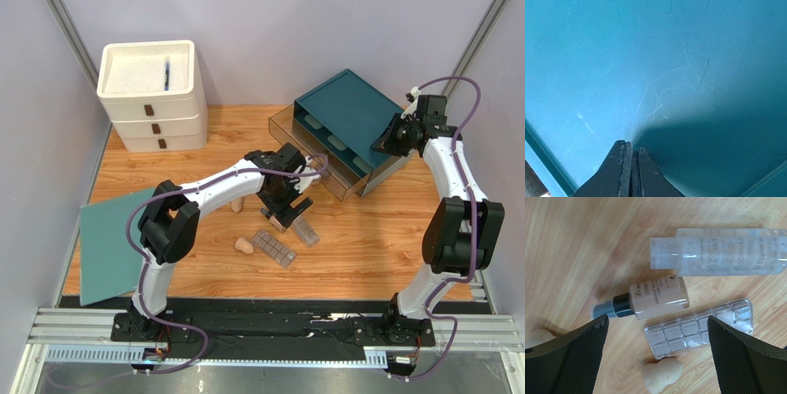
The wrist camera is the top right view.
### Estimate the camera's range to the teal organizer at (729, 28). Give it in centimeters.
It's roughly 12.9 centimeters from the lens.

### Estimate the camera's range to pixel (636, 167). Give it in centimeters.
It's roughly 11.6 centimeters from the lens.

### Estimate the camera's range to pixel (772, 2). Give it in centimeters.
It's roughly 12.2 centimeters from the lens.

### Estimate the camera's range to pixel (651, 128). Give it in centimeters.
It's roughly 14.8 centimeters from the lens.

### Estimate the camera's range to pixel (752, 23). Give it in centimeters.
It's roughly 12.6 centimeters from the lens.

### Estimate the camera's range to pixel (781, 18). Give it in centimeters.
It's roughly 12.2 centimeters from the lens.

